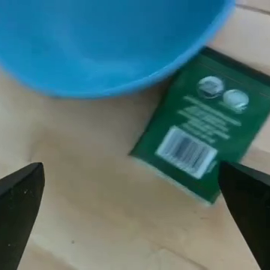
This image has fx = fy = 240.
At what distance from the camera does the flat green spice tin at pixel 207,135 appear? 14.4cm
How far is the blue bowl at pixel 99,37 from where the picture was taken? 18.3cm
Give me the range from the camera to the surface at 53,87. 12.7cm
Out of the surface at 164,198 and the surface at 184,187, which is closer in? the surface at 184,187
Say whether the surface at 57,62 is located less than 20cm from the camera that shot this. yep
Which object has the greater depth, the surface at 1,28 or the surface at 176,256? the surface at 176,256
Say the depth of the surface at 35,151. 19.2cm
